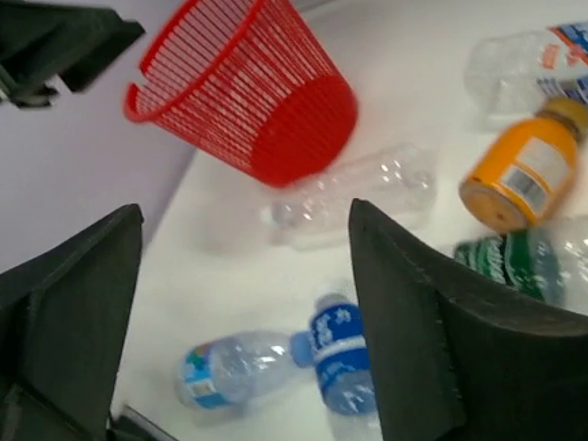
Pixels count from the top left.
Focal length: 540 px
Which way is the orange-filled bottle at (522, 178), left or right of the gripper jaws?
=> right
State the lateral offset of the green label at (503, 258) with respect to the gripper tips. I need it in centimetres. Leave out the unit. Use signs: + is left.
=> -17.1
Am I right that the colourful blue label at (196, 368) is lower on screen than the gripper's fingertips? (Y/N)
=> Y
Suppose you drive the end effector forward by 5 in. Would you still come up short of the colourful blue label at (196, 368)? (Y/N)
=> N
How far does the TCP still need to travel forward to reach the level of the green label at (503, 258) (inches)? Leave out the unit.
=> 3.8
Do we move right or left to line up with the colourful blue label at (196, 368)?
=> left
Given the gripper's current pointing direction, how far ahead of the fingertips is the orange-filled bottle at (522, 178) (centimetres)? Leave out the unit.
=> 15.4
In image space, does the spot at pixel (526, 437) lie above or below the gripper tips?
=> below
